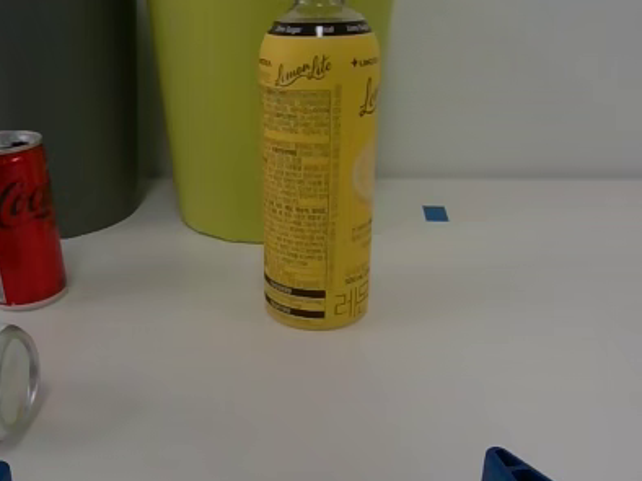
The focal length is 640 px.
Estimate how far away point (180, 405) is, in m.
0.321
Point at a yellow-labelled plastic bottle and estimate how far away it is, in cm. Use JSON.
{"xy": [316, 75], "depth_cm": 31.0}
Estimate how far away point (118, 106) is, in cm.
51.6
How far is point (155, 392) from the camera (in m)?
0.332
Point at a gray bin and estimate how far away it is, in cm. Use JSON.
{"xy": [54, 31], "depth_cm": 44.8}
